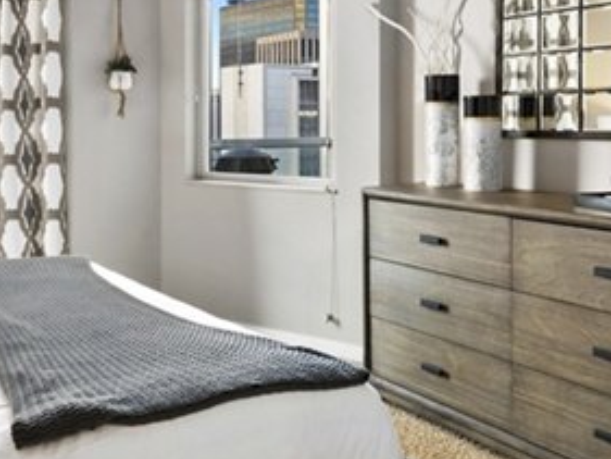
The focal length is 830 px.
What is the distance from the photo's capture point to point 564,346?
2.71 metres

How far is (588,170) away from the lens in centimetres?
316

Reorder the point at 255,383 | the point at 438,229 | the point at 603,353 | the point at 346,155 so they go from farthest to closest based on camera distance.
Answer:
the point at 346,155 → the point at 438,229 → the point at 603,353 → the point at 255,383

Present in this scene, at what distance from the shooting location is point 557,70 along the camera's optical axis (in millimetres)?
3208

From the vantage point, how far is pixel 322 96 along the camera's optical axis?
4148 millimetres

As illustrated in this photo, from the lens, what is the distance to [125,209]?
4.53 m

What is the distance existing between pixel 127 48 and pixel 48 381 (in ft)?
10.2

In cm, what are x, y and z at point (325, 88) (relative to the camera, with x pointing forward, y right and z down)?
(413, 9, -71)

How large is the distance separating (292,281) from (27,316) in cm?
215

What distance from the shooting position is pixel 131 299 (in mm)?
2438

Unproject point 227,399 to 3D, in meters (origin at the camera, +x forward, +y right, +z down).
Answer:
(1.67, -0.16, 0.34)

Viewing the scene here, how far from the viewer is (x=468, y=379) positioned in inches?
121

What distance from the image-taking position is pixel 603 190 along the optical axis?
10.2 feet

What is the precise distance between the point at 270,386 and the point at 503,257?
4.53ft

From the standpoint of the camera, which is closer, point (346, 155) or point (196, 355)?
point (196, 355)

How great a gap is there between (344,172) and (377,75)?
493 millimetres

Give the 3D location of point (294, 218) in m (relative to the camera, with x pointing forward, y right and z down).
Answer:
(4.21, -0.06, -0.06)

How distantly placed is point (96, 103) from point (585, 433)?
2909 mm

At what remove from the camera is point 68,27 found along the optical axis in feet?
13.9

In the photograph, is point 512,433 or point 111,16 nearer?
point 512,433

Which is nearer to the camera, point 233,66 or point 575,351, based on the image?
point 575,351

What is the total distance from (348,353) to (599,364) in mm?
1612

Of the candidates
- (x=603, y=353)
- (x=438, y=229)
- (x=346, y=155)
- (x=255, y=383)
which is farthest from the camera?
(x=346, y=155)
